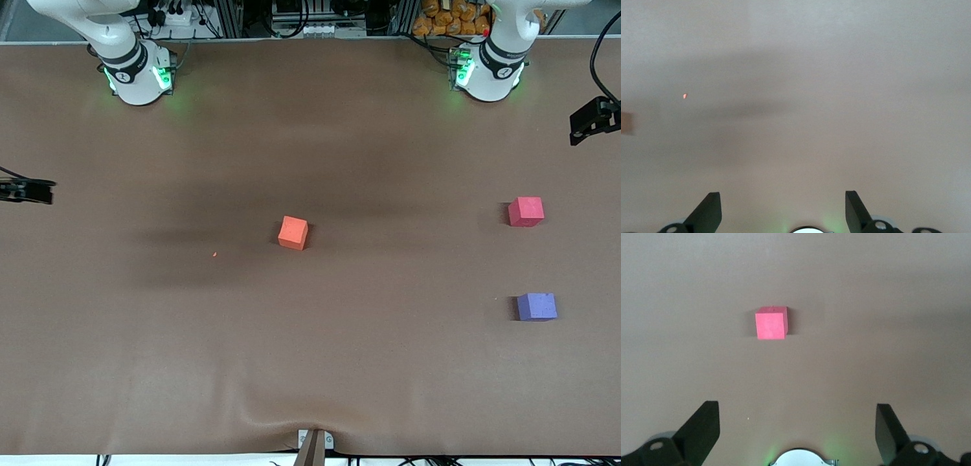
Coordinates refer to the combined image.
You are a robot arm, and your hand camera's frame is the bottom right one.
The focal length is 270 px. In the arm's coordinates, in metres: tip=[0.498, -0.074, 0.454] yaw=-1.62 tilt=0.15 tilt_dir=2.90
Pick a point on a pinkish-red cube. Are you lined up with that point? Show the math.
Pinkish-red cube: at (772, 322)
Where the gripper would land: (815, 299)
Offset right in the picture ≈ -0.092 m
Offset up in the picture ≈ -0.040 m
Picture right, in the arm's axes = (cos(yaw), sin(yaw)) = (cos(-1.62), sin(-1.62)) = (-0.049, -0.999)
Picture up, in the arm's axes = (-sin(yaw), cos(yaw)) = (0.999, -0.049)
Move = offset right · picture right + offset up · picture up = -0.092 · (-0.049, -0.999) + (-0.040) · (0.999, -0.049) = (-0.035, 0.094) m
Goal = tip + move = (0.498, -0.074) + (-0.035, 0.094) = (0.463, 0.020) m
Length of the move = √((-0.035)² + 0.094²) = 0.100 m
Lined up (within 0.02 m)? 0.100 ≥ 0.02, so no
